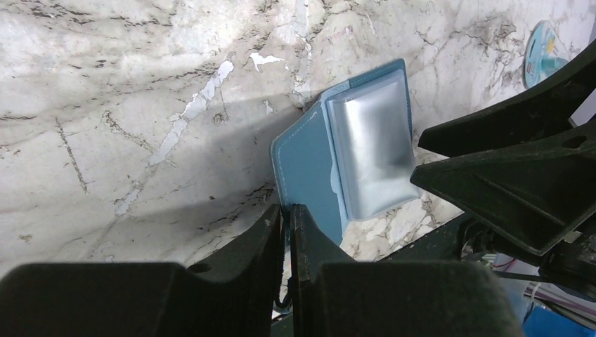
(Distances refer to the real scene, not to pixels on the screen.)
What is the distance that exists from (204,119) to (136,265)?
0.422ft

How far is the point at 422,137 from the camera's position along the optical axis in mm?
232

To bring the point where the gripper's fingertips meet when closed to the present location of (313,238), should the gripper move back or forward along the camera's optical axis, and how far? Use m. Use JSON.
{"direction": "back", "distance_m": 0.051}

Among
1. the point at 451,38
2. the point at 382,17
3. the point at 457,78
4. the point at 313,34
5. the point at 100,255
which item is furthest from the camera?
the point at 457,78

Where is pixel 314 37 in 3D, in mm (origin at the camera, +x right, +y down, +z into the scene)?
(8, -80, 180)

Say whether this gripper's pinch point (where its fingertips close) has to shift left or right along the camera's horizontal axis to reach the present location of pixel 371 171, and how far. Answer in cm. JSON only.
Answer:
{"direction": "right", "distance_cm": 5.6}

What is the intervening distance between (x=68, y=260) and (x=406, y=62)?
244 mm

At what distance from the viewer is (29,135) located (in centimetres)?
11.4

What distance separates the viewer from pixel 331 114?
0.194 metres

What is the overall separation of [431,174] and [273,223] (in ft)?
0.384

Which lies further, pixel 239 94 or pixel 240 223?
pixel 240 223

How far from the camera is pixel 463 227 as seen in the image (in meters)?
0.372

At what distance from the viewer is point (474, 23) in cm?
27.8

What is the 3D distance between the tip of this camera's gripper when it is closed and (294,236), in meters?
0.048

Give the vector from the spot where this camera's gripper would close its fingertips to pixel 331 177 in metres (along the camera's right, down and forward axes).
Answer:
(0.027, -0.015, 0.049)

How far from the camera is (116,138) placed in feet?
0.433

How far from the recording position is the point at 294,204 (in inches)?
5.66

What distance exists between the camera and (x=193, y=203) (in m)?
0.161

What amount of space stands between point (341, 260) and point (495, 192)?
141 mm

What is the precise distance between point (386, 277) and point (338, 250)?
0.057 m

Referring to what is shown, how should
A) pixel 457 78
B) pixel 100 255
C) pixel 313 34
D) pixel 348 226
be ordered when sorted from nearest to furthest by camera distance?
pixel 100 255 < pixel 313 34 < pixel 348 226 < pixel 457 78

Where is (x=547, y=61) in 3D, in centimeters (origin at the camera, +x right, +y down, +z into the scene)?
(33.3, -15.0, 40.7)

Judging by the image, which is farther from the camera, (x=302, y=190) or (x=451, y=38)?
(x=451, y=38)

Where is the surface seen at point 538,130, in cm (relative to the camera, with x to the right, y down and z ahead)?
(15.8, -2.8, 20.2)

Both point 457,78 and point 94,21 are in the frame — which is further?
point 457,78

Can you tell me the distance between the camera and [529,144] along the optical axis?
16.1 centimetres

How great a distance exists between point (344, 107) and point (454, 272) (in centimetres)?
16.7
